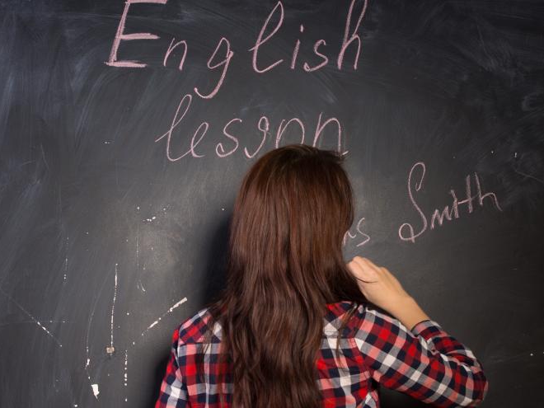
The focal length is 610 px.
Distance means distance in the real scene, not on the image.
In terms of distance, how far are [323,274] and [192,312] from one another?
60 centimetres

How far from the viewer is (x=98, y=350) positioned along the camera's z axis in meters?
1.49

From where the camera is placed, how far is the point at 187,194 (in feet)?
5.00

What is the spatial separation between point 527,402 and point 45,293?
1.24 m

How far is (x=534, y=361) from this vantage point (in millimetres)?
1542

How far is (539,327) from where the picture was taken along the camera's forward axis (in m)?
1.55

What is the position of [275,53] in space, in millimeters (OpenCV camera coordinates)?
(10, -382, 1543)

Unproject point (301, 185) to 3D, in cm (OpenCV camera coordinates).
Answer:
(5, -3, 101)

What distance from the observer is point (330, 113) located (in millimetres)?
1547

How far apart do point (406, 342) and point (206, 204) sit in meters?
0.71

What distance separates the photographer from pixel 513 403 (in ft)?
5.04

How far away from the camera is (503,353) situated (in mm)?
1539

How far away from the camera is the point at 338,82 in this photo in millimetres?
1548

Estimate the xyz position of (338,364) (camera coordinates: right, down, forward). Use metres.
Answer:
(0.11, 0.27, 1.00)

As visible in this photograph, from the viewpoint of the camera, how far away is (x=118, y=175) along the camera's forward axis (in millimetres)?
1515

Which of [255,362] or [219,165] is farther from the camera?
[219,165]

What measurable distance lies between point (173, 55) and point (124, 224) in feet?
1.44

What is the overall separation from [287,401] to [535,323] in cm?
86

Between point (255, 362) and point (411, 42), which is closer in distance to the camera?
point (255, 362)

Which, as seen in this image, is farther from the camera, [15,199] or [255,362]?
[15,199]

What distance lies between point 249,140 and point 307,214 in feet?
1.91
